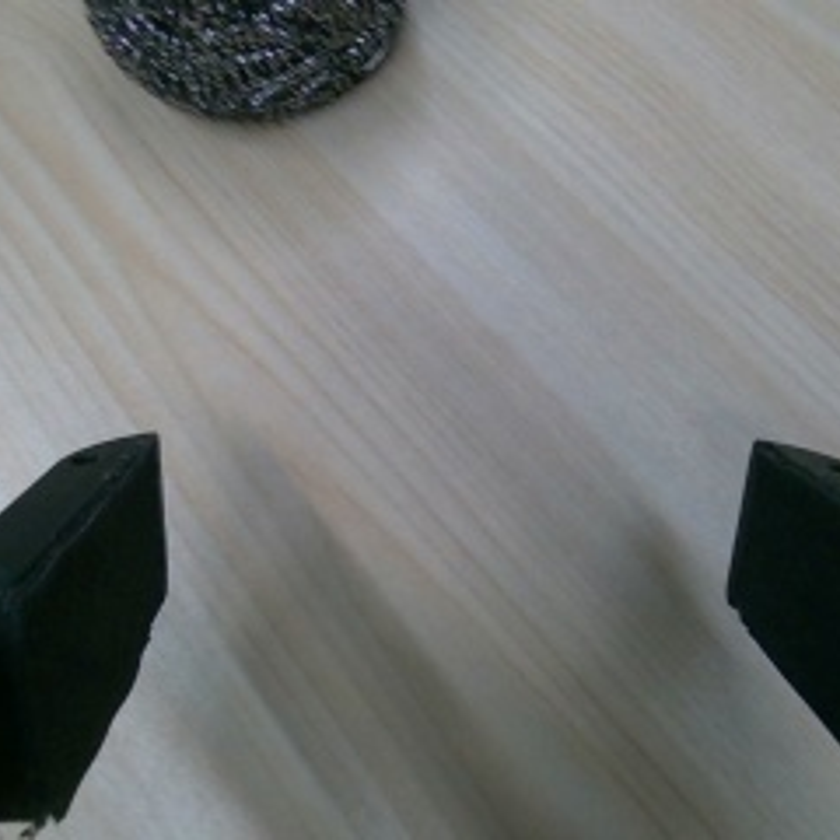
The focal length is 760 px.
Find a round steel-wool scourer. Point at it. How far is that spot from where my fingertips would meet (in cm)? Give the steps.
Where the fingertips would meet: pixel (433, 463), depth: about 11.2 cm
Round steel-wool scourer: pixel (243, 61), depth: about 12.3 cm
Forward = object depth - fingertip depth = 12.3 - 11.2 = 1.1 cm
Right of the fingertips: about -3.0 cm
Down from the fingertips: about -6.5 cm
Distance = sqrt(forward^2 + right^2 + down^2) = sqrt(1.1^2 + (-3.0)^2 + (-6.5)^2) = 7.2 cm
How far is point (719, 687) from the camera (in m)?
0.109
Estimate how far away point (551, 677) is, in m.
0.111
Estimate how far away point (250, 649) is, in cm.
11.5
